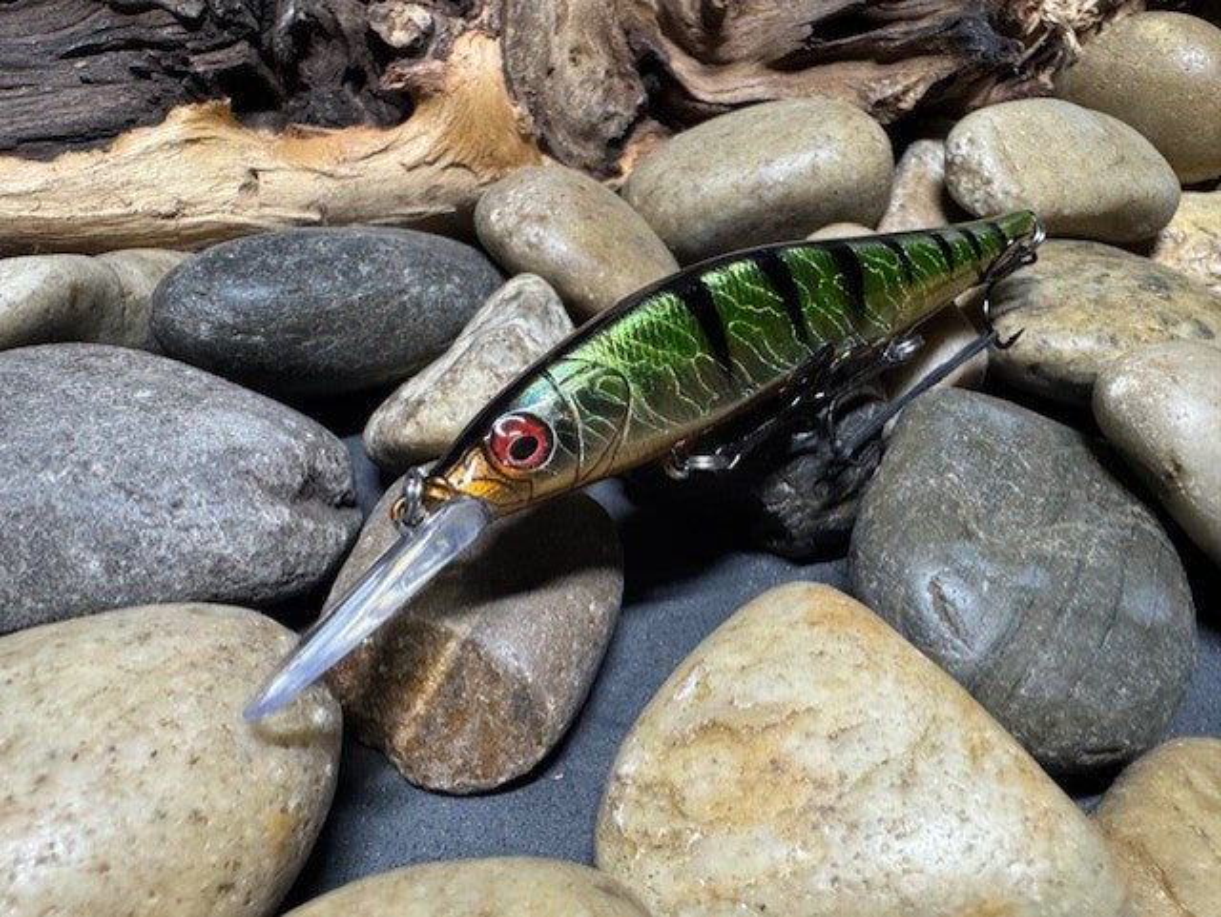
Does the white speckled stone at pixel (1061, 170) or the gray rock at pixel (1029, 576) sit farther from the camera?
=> The white speckled stone.
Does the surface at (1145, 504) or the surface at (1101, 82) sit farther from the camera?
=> The surface at (1101, 82).
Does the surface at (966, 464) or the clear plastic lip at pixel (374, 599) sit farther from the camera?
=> The surface at (966, 464).
